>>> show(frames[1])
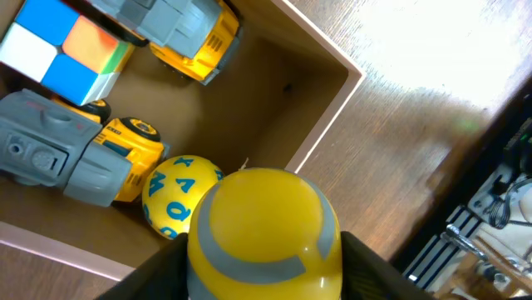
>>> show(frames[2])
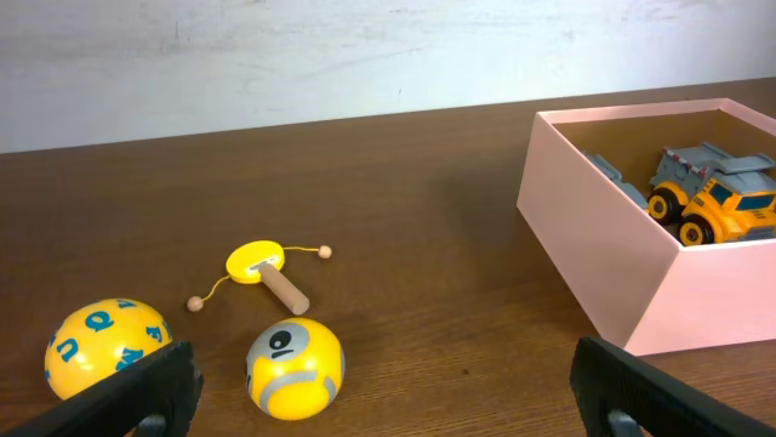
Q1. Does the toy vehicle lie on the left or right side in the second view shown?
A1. Right

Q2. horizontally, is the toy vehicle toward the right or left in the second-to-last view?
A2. Left

